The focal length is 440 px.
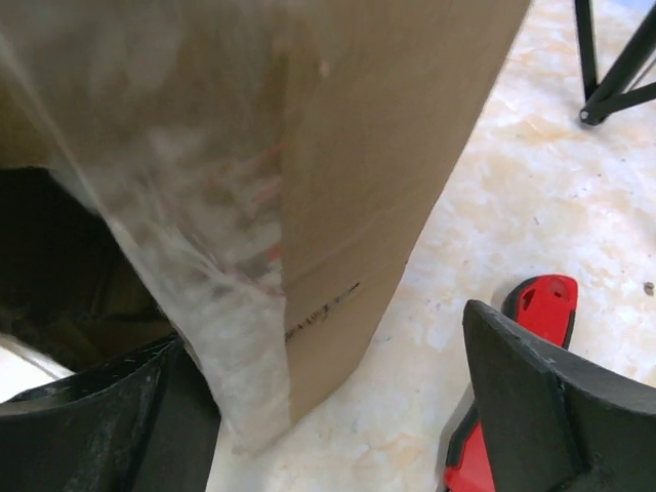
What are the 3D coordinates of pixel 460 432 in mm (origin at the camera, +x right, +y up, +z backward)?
(66, -93, -215)

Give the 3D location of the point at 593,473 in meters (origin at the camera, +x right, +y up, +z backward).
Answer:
(0.040, -0.034, -0.063)

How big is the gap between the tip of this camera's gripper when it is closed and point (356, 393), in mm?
111

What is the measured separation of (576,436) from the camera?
68mm

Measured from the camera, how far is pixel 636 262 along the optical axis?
29.3 cm

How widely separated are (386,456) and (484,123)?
26.6 cm

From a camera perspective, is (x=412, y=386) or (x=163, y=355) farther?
(x=412, y=386)

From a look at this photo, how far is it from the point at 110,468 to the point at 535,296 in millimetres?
238

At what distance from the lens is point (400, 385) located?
245 mm

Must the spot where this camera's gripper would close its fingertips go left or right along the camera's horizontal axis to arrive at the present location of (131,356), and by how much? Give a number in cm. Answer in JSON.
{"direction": "left", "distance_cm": 5.0}

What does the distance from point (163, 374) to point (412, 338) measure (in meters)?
0.189

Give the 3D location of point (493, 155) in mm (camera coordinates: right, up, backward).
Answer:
(130, 71, -338)

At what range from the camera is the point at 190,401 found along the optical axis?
104mm

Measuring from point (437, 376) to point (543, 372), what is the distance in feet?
0.567

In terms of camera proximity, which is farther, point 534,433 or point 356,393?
point 356,393

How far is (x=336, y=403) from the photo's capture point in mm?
239

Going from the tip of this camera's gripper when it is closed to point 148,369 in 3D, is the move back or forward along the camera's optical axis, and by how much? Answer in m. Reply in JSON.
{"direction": "back", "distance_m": 0.060}

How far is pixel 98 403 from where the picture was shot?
0.070 meters

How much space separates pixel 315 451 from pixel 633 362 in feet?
0.654

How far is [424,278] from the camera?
0.280 metres

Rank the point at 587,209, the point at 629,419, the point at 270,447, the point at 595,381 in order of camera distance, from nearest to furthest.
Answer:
the point at 629,419
the point at 595,381
the point at 270,447
the point at 587,209

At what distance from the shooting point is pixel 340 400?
9.45 inches

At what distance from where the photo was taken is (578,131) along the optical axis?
357 millimetres

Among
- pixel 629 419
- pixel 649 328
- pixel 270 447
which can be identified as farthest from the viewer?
pixel 649 328

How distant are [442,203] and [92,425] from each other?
0.905ft

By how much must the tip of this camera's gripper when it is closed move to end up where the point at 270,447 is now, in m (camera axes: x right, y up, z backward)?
(-0.038, -0.081, -0.078)
